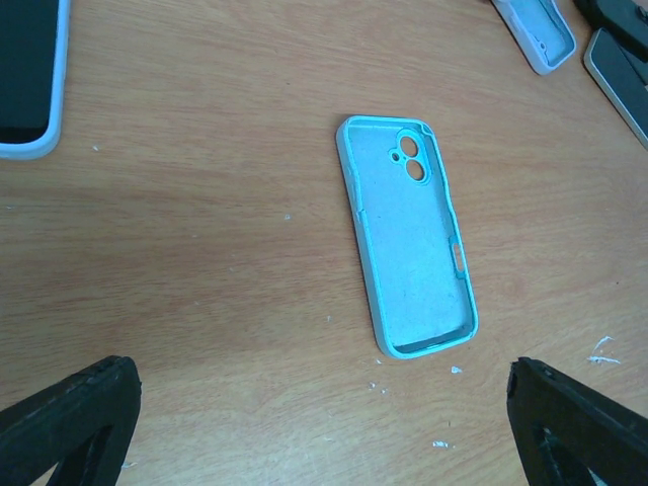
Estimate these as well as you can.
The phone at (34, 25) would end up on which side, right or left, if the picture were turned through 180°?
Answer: Right.
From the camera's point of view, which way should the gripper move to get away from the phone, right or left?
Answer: Right.
